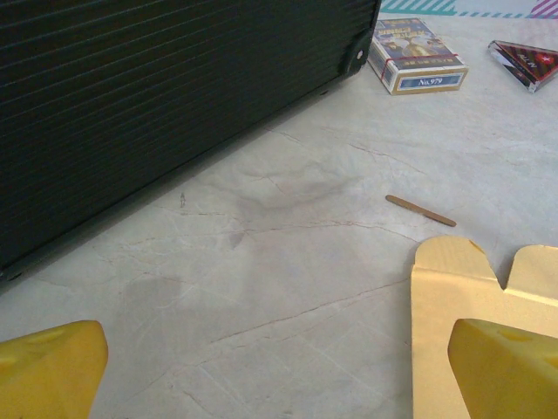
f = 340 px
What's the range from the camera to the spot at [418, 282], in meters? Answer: It's roughly 0.163 meters from the lens.
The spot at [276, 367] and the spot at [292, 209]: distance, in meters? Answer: Close to 0.083 meters.
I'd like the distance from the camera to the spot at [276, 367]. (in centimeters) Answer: Roughly 14.0 centimeters from the viewpoint.
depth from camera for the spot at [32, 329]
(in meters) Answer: Maybe 0.147 meters.
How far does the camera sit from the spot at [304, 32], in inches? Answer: Roughly 7.3 inches.
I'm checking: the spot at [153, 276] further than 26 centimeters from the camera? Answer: nope
